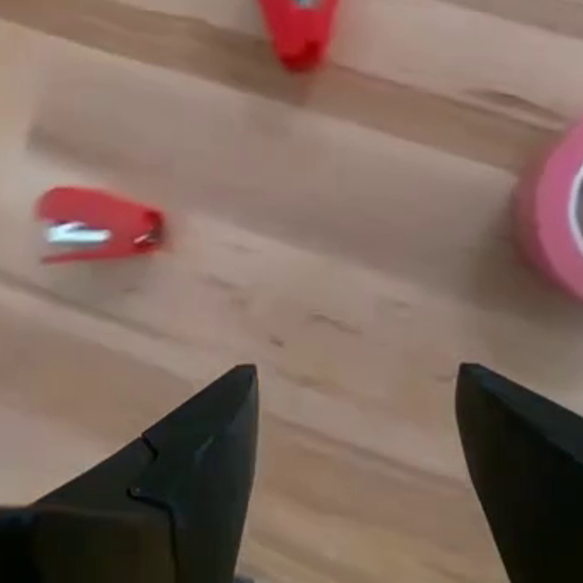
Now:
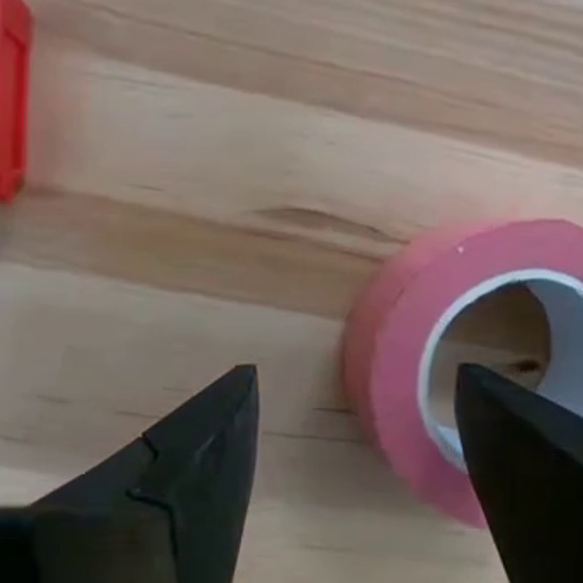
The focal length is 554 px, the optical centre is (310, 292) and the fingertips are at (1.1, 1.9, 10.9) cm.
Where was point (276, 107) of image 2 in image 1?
[495, 22]
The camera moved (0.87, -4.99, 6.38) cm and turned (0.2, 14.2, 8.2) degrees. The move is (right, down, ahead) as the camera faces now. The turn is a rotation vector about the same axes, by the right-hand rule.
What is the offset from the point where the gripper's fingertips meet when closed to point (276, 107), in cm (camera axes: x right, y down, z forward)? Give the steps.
Match in image 1: (495, 22)
Lens distortion: small
With the camera's turn undone = (495, 22) rotated by (-0.2, -14.2, -8.2) degrees = (314, 22)
Shift in y = 22 − 107 = -85 px
Pixels from centre = 22 − 292 = -270 px
Depth = (focal length × move down − pixels from centre × move ahead) ÷ shift = (554 × (-4.99) − (-270) × 6.38) ÷ (-85) = (-2764.46 − (-1722.6)) ÷ (-85) = -1041.86 ÷ (-85) = 12.3 cm
Right of the camera = (x − centre x) × depth ÷ focal length = (276 − 310) × 12.3 ÷ 554 = -0.8 cm
Down from the camera = (y − centre y) × depth ÷ focal length = (107 − 292) × 12.3 ÷ 554 = -4.1 cm
From the fingertips = (right, down, depth) − fingertips = (-0.8, -4.1, 12.3) − (1.1, 1.9, 10.9) = (-1.9, -6.0, 1.4) cm
Between the fingers? no
